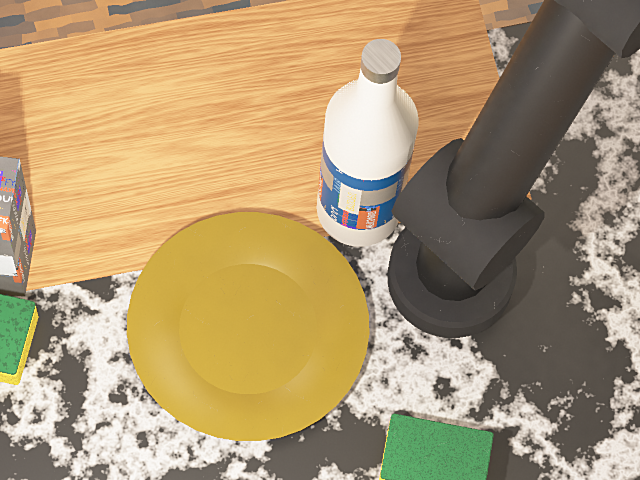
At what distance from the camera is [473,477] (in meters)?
1.756

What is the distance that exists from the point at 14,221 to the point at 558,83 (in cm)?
47.2

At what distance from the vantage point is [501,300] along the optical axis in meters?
1.812

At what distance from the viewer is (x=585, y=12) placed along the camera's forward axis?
147.7cm

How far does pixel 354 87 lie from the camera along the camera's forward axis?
166.2cm

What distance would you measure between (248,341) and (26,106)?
11.91 inches

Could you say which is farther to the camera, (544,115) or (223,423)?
(223,423)

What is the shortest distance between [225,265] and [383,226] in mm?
144

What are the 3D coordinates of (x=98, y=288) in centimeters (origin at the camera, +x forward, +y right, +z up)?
(183.9, -19.4, -4.3)

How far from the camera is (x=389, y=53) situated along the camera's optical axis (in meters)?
1.598

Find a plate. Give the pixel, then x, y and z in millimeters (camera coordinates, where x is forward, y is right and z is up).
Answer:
[248, 326], at (1827, -62, -75)

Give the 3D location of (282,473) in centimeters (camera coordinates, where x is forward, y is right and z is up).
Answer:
(178.4, -3.2, -19.9)

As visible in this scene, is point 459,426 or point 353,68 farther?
point 353,68

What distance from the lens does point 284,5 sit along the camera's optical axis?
1948mm

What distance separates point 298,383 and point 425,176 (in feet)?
0.784

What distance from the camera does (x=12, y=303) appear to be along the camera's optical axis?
5.881ft

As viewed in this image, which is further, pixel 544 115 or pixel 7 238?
pixel 7 238

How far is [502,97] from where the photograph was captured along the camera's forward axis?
1.586 metres
